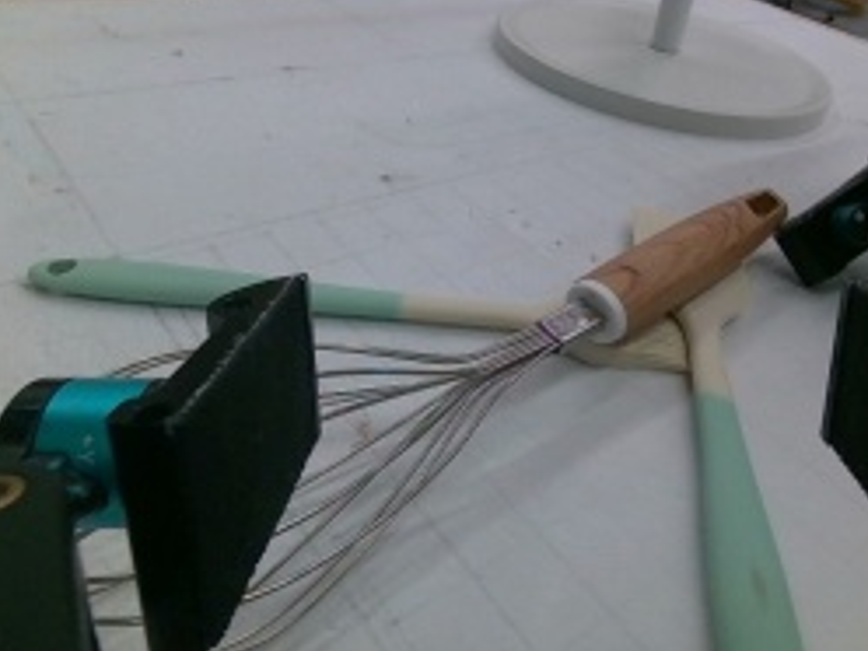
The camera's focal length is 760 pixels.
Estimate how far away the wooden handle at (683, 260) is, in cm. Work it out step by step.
True size: about 2.4 cm
Edges: (665, 228), (702, 292)
Size in the image = sqrt((702 - 665)^2 + (292 - 228)^2) = 74 px
Depth = focal length * true size / size in the image = 760 * 2.4 / 74 = 24.6 cm
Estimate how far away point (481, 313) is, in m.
0.23
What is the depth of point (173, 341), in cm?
21.0
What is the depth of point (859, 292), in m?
0.10
